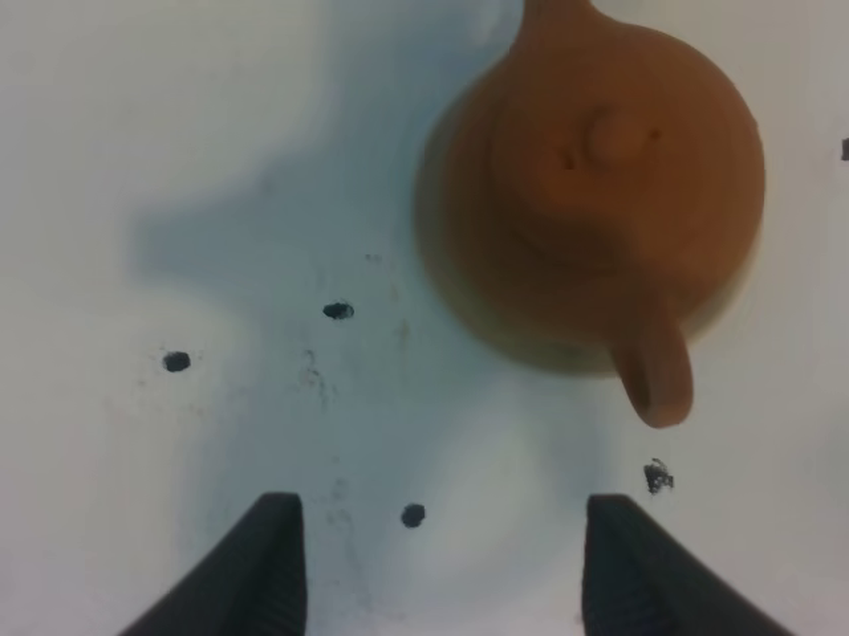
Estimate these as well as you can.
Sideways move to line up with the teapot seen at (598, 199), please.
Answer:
right 4 cm
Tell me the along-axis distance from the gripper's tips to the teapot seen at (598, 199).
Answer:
approximately 9 cm
